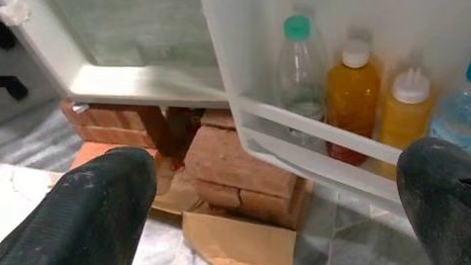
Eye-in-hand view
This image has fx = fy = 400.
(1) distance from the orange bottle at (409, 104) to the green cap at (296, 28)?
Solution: about 0.150m
